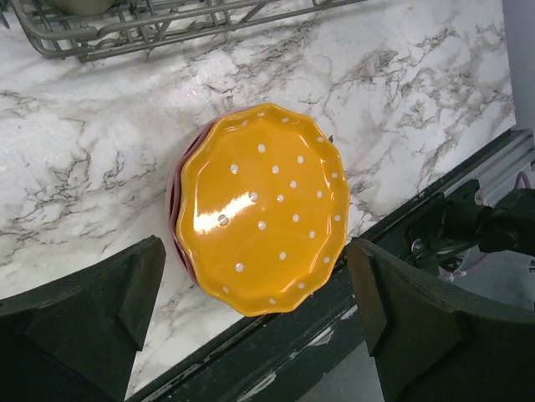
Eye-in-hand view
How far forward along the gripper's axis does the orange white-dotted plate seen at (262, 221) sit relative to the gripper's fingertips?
10.9 cm

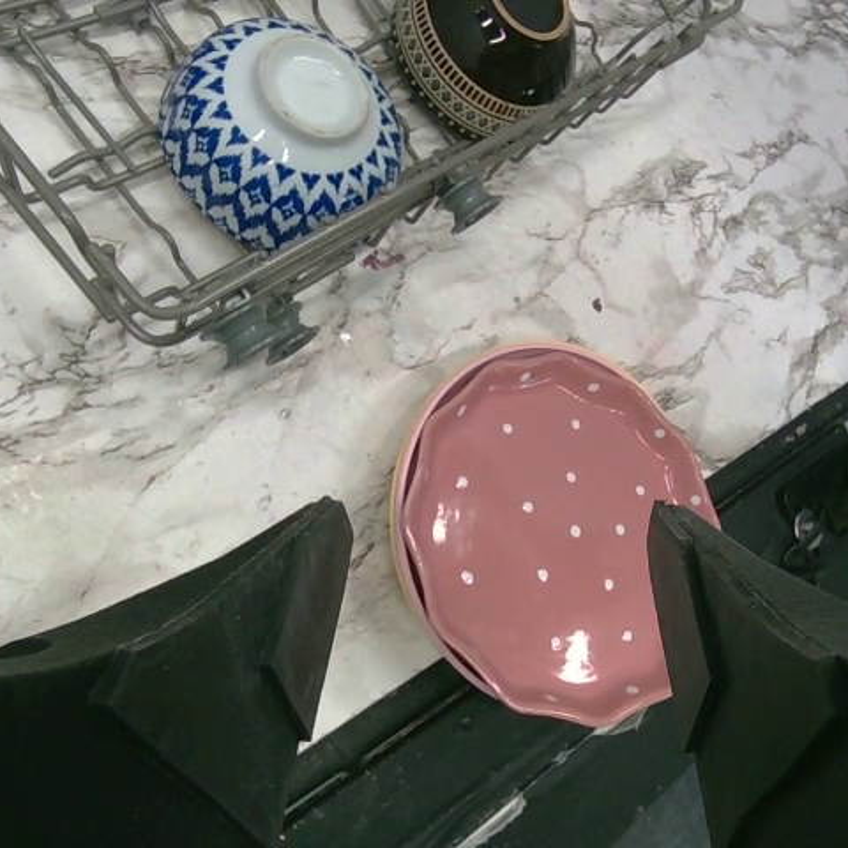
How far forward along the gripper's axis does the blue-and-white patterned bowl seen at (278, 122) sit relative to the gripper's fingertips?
21.2 cm

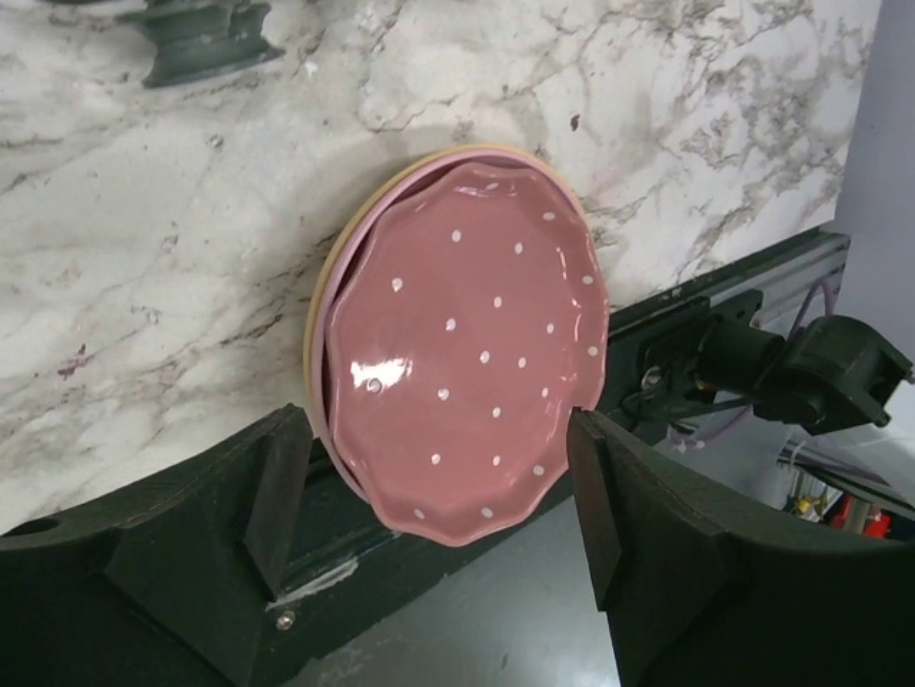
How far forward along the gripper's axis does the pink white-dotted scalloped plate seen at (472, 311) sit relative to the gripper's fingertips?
12.5 cm

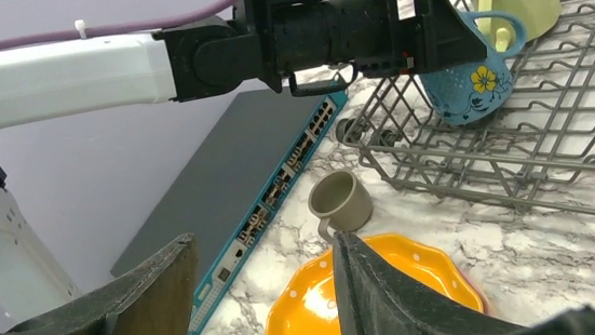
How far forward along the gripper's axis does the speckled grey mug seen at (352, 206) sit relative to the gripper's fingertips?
21.0 cm

